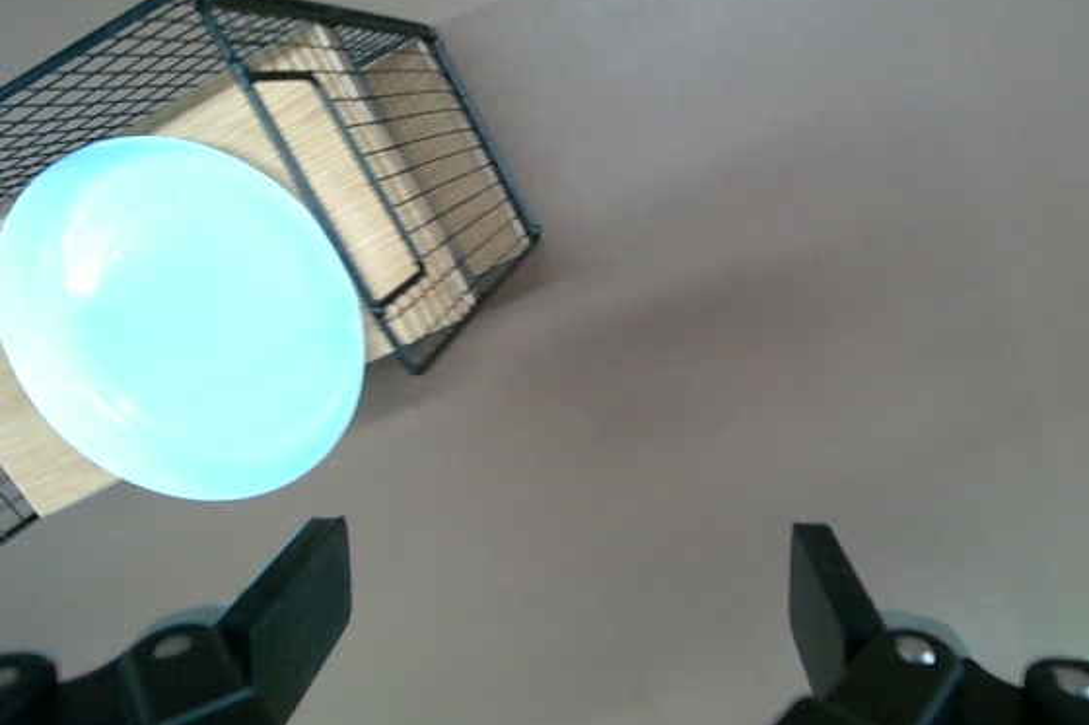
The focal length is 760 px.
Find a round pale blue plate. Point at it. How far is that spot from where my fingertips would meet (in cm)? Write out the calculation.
Where the fingertips would meet: at (577, 543), depth ≈ 16.4 cm
Round pale blue plate: at (183, 323), depth ≈ 37.1 cm
Forward = object depth - fingertip depth = 37.1 - 16.4 = 20.7 cm
Right of the fingertips ≈ -20.9 cm
Down from the fingertips ≈ -3.3 cm
Straight-line distance = √(forward² + right² + down²) = √(20.7² + (-20.9)² + (-3.3)²) = 29.6 cm
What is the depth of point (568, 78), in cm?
49.3
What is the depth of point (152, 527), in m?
0.610
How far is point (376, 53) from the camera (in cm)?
40.8
